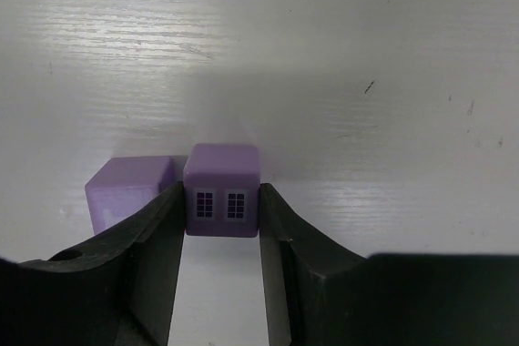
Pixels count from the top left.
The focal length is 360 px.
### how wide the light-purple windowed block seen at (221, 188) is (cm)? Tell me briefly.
About 2.8cm, judging by the image.

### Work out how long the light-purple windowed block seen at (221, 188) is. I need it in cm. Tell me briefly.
Roughly 4.1cm at its longest.

